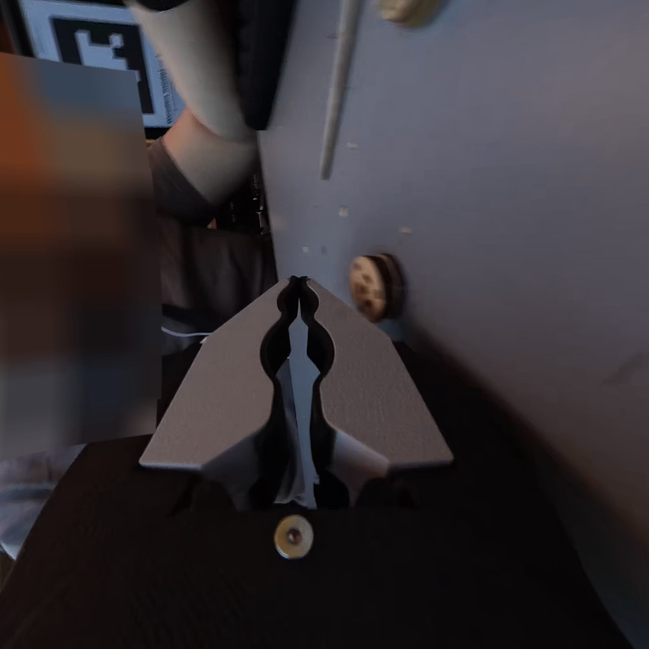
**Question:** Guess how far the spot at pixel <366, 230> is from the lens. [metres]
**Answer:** 0.147

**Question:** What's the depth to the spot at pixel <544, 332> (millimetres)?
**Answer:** 78

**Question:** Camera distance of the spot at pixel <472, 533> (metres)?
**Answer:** 0.057

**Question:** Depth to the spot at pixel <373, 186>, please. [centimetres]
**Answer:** 13.6

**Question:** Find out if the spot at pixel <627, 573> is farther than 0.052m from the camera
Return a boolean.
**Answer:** true

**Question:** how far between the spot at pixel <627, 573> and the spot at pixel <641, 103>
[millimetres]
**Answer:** 85

